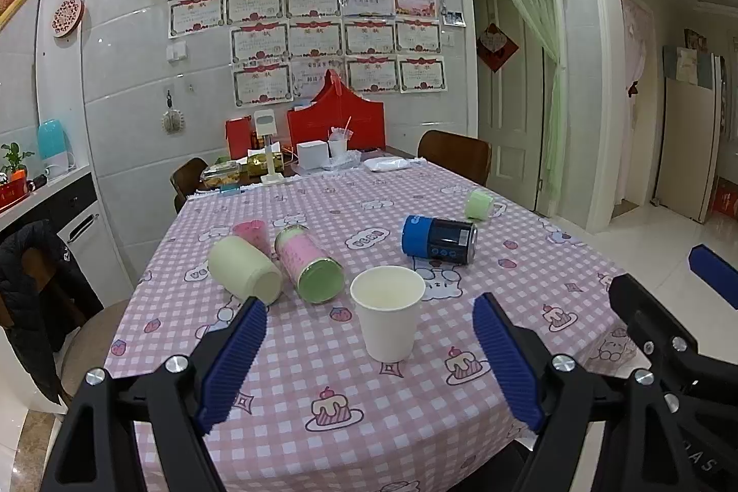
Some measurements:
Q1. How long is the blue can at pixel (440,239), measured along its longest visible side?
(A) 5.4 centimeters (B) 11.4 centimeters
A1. B

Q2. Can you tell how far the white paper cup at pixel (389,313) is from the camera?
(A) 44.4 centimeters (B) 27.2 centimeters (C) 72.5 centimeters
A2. B

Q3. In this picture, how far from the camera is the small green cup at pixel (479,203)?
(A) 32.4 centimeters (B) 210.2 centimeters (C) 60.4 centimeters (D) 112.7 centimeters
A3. C

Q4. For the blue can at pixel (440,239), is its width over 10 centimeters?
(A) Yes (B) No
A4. B

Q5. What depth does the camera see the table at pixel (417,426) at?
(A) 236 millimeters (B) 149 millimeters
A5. A

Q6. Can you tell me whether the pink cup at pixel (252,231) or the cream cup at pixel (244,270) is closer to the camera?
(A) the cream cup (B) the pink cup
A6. A

